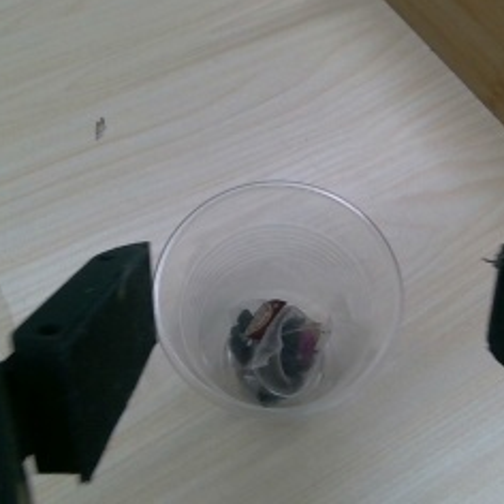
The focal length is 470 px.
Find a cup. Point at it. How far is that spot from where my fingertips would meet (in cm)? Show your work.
Where the fingertips would meet: pixel (321, 278), depth ≈ 11.4 cm
Cup: pixel (276, 293), depth ≈ 22.9 cm
Ahead = object depth − fingertip depth = 22.9 − 11.4 = 11.5 cm
Right of the fingertips ≈ -1.2 cm
Down from the fingertips ≈ 1.5 cm
Straight-line distance = √(ahead² + right² + down²) = √(11.5² + (-1.2)² + 1.5²) = 11.7 cm
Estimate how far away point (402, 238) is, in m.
0.243
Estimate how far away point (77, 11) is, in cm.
31.4
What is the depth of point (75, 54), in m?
0.298
